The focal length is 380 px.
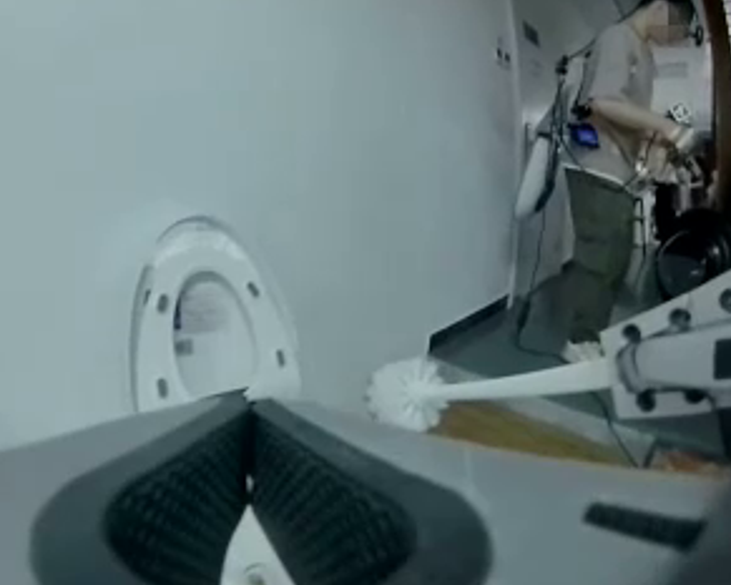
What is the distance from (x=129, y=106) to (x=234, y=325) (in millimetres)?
597

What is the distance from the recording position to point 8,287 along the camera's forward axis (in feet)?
1.907

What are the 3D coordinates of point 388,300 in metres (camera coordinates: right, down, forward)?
(0.089, 0.031, 1.546)

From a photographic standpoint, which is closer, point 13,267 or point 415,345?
point 13,267

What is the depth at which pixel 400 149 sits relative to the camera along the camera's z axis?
1430mm

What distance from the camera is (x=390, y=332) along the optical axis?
160.4cm

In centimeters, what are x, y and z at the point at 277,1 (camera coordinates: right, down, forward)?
(-21.6, -85.8, 89.6)

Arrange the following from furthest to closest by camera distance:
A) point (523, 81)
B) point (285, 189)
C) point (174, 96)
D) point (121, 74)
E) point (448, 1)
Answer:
point (523, 81) > point (448, 1) > point (285, 189) > point (174, 96) > point (121, 74)

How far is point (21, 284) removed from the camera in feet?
1.968

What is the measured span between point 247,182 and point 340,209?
370mm

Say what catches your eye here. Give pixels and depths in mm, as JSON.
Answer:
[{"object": "toilet", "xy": [199, 322], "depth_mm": 852}]

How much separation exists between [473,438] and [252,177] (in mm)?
1184

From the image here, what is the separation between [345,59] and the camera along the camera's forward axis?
113.6 cm

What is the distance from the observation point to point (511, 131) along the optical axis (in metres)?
2.199

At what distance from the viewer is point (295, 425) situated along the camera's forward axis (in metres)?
0.099

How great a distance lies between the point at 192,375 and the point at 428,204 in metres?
1.188

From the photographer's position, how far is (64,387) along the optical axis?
28.42 inches
